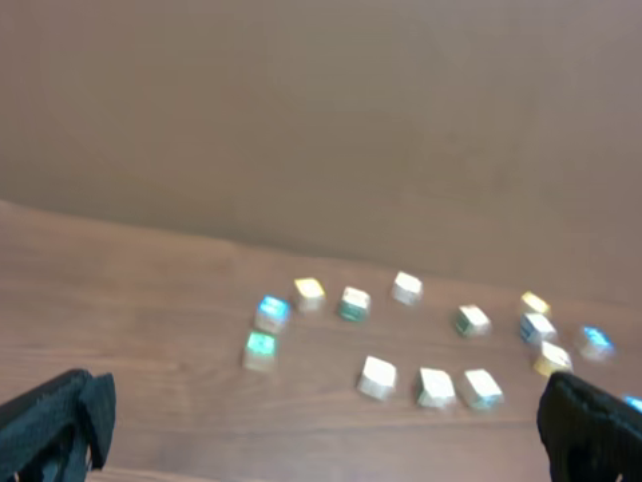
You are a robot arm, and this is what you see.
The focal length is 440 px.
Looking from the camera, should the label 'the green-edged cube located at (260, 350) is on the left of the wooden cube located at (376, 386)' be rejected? No
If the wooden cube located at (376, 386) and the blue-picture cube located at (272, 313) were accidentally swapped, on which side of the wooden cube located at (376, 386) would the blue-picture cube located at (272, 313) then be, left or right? Right
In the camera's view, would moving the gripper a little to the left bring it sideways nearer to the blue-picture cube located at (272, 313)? Yes
